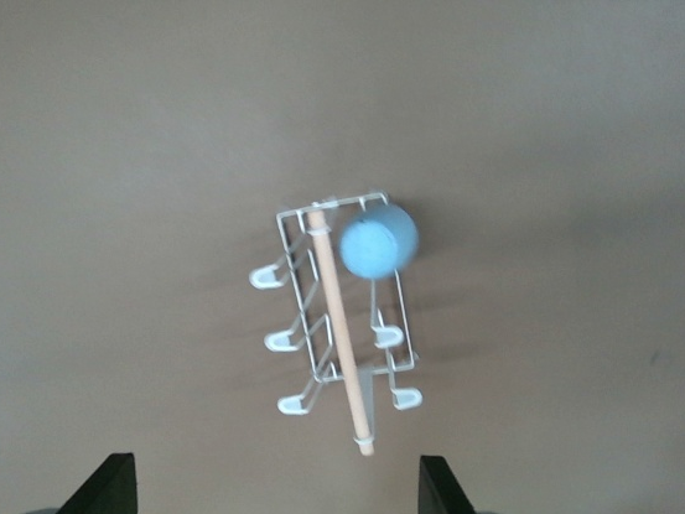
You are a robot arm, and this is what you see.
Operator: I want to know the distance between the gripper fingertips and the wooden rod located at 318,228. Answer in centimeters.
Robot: The wooden rod located at 318,228 sits 28.8 cm from the gripper's fingertips.
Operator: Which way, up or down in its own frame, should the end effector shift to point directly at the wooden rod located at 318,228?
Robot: In the gripper's own frame, pointing straight at the wooden rod located at 318,228 requires the gripper to move up.
